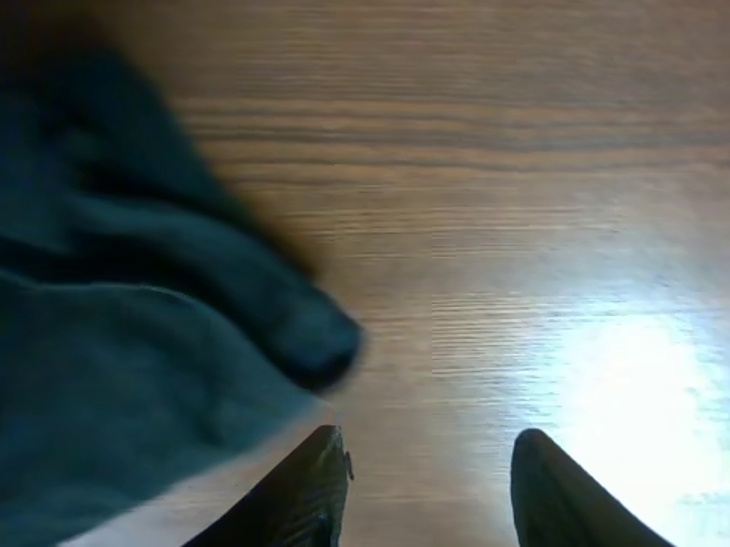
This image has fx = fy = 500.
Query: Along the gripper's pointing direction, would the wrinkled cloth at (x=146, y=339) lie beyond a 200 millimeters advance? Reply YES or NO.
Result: NO
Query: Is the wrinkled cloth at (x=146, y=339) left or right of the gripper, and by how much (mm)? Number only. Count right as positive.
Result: -136
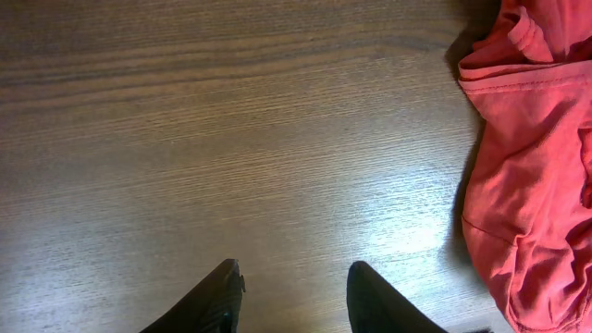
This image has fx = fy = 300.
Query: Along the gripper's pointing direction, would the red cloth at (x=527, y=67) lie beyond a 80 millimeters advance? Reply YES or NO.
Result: YES
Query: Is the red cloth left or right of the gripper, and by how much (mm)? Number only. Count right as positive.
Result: 167
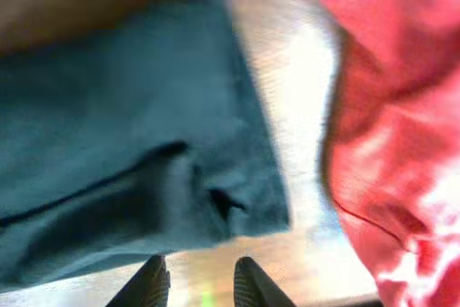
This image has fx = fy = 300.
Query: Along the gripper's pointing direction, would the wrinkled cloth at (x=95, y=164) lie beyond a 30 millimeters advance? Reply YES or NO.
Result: YES
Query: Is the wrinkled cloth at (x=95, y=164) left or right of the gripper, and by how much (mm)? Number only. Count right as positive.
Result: -56
